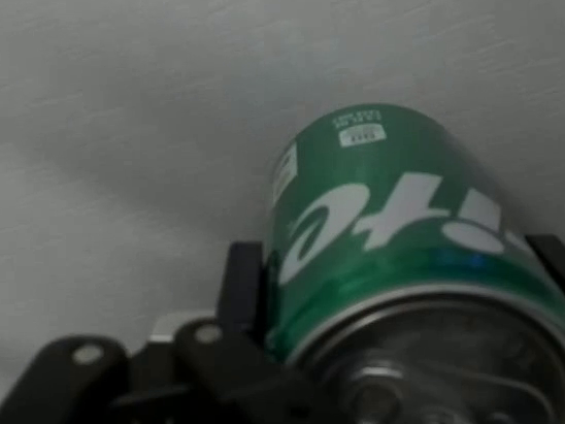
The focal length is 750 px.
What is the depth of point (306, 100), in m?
0.213
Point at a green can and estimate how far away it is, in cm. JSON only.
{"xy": [424, 318], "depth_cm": 12.6}
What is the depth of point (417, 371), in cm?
12.9
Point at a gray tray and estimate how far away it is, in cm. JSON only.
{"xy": [2, 39], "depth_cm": 20.7}
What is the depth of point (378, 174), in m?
0.158
